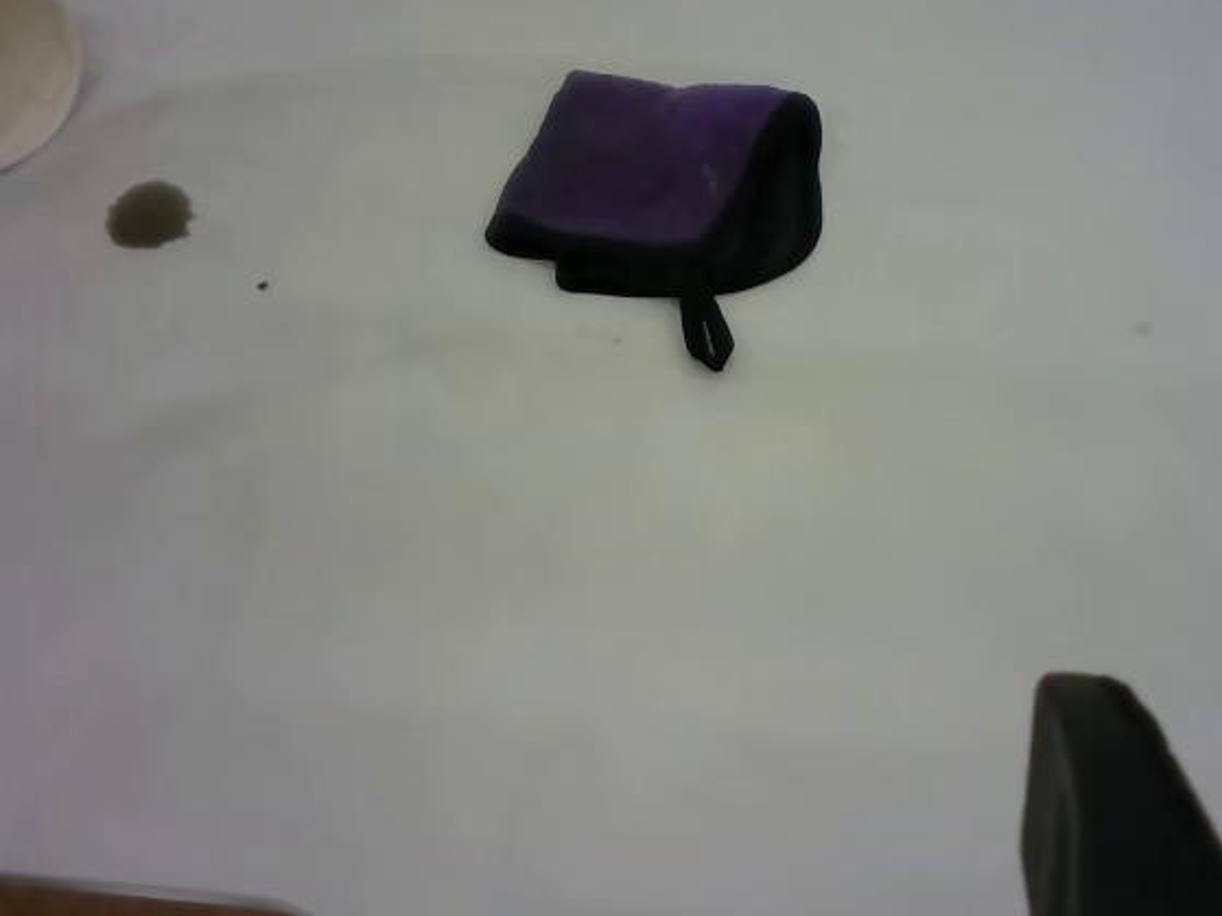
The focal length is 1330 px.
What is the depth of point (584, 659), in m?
0.483
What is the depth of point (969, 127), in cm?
60.8
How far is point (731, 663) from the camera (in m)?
0.483
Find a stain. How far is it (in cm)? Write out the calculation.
Position in the image: (149, 213)
Edges: (108, 229), (191, 201)
Span in the image = √((191 - 108)² + (229 - 201)²) = 88 px
Physical span ≈ 3.6 cm
Distance = focal length · physical span / span in the image = 1330 · 3.6 / 88 = 54.4 cm
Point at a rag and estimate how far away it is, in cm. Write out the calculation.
Position in the image: (656, 186)
Edges: (544, 116), (805, 258)
Span in the image = √((805 - 544)² + (258 - 116)²) = 297 px
Physical span ≈ 13.8 cm
Distance = focal length · physical span / span in the image = 1330 · 13.8 / 297 = 61.8 cm
